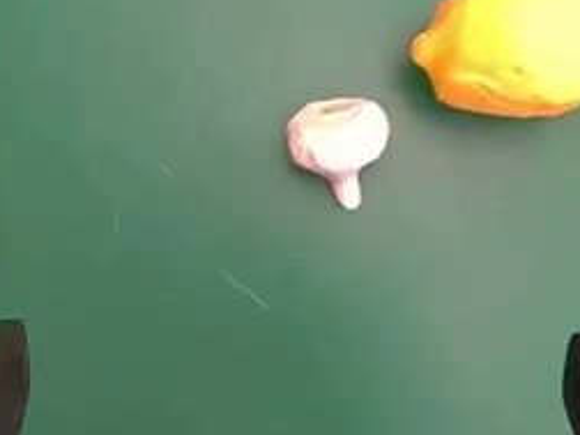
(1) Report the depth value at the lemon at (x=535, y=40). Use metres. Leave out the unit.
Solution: 0.238
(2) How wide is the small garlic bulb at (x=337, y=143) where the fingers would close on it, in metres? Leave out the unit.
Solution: 0.031
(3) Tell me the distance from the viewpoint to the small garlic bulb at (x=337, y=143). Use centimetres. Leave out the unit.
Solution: 25.7
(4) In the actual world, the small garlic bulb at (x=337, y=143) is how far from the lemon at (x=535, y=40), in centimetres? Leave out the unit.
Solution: 7.1
